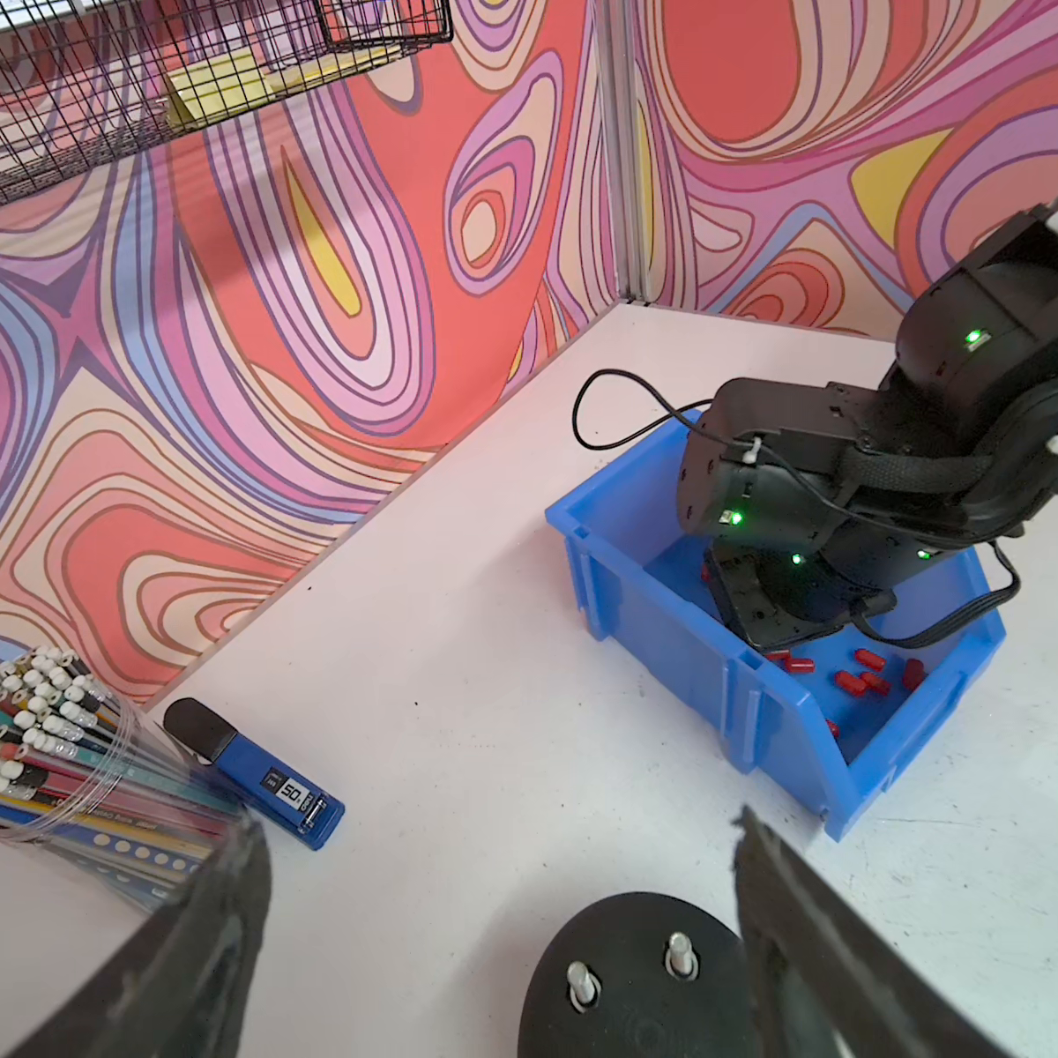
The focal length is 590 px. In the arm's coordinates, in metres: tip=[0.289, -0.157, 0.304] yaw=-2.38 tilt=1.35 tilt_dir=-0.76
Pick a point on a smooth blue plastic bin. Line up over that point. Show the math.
Smooth blue plastic bin: at (748, 703)
Going straight down, the gripper lands: below the image
Offset right in the image ≈ 0.095 m
Offset up in the image ≈ 0.148 m
Image right, in the arm's axes = (cos(yaw), sin(yaw)) = (cos(-2.38), sin(-2.38)) = (-0.724, -0.690)
Image up, in the arm's axes = (-sin(yaw), cos(yaw)) = (0.690, -0.724)
Move = offset right × image right + offset up × image up = 0.095 × (-0.724, -0.690) + 0.148 × (0.690, -0.724) = (0.033, -0.173) m
Goal = tip + move = (0.289, -0.157) + (0.033, -0.173) = (0.322, -0.330) m
Distance to move = √(0.033² + (-0.173)²) = 0.176 m
Lined up to begin with (within 0.02 m)? 0.176 ≥ 0.02, so no
